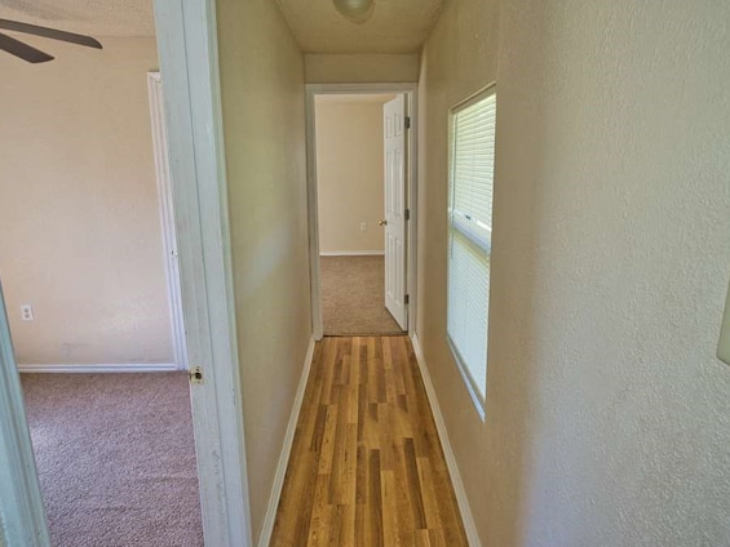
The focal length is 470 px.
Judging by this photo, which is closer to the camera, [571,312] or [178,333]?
[571,312]

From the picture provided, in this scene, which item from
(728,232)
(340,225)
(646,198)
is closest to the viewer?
(728,232)

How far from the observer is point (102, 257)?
130 inches

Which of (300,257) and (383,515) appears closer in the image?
(383,515)

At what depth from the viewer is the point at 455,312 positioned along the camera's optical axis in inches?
90.2

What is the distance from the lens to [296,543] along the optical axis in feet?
6.26

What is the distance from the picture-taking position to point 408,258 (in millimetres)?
3897

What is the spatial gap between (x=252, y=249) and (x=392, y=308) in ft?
9.52

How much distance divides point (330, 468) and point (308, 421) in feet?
1.59

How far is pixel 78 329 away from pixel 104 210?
2.94 feet

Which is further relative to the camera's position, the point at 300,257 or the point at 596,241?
the point at 300,257

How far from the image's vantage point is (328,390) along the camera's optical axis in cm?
320

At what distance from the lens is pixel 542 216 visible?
1.06m

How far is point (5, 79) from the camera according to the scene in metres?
3.04

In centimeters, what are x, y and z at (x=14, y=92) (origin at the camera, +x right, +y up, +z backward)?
(-222, 115, -305)

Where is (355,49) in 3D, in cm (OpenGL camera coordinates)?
(-6, 161, -339)

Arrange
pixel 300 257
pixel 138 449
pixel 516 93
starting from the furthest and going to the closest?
pixel 300 257 → pixel 138 449 → pixel 516 93

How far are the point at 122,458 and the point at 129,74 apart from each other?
2309mm

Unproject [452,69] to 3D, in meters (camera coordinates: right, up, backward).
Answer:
(0.41, 0.95, -2.17)

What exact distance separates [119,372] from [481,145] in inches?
120

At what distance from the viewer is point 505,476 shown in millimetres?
1354

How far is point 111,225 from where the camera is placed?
10.7ft

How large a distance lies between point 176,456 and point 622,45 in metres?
2.59
